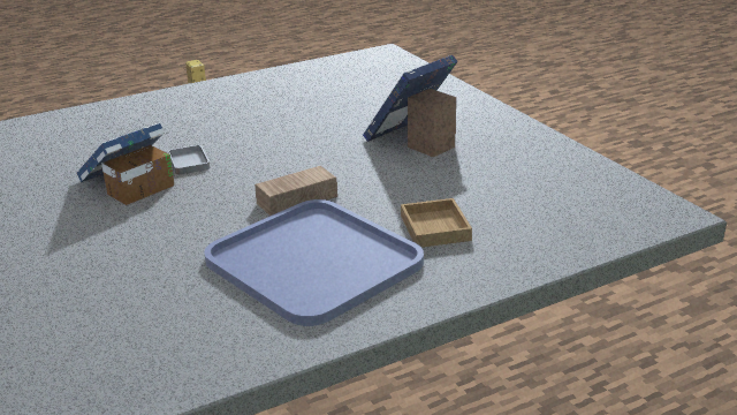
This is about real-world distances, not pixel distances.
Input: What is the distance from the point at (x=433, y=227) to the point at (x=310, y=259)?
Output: 15.2 centimeters
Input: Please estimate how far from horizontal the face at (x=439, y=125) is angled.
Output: 90°
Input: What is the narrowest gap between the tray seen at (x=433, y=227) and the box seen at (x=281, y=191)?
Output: 9.3 centimeters
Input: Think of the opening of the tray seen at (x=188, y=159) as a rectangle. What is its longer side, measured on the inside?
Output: 6.1 centimeters
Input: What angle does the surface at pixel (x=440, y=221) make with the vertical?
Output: 90°
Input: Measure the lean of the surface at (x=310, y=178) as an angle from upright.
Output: 89°
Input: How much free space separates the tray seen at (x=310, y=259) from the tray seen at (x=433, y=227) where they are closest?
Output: 0.8 centimeters
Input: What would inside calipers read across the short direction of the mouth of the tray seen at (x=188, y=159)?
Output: 4.3 centimeters
